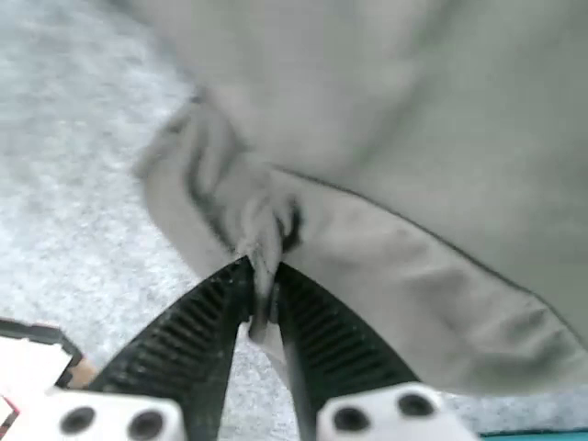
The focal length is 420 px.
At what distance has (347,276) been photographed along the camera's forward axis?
147 mm

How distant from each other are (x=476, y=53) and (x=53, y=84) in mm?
121

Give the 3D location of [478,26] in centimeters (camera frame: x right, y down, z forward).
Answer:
(4.7, -4.7, 10.3)

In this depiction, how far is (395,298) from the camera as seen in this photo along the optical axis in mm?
149

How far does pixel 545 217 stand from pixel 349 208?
58 millimetres

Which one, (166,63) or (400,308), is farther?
(400,308)

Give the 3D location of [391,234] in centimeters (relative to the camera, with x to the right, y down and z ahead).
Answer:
(3.4, 0.6, 13.7)

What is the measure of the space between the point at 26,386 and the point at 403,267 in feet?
0.566

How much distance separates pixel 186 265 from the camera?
15.9 centimetres

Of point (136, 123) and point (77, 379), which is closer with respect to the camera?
point (136, 123)

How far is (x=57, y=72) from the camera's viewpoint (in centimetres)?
12.5

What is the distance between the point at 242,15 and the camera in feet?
0.354

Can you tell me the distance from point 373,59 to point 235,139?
0.046 meters

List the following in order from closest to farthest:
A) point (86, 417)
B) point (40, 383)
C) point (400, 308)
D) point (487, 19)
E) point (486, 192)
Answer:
point (86, 417) < point (487, 19) < point (486, 192) < point (400, 308) < point (40, 383)

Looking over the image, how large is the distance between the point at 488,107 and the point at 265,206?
0.071 m

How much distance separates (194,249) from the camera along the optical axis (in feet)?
0.483

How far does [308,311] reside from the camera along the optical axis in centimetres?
10.8

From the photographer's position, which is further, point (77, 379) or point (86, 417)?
point (77, 379)

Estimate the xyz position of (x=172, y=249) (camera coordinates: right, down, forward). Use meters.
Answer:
(-0.044, 0.013, 0.156)

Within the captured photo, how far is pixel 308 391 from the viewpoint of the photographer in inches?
3.30

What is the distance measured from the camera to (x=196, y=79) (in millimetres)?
119

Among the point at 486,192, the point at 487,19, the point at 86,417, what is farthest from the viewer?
the point at 486,192

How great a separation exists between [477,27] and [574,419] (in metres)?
0.171
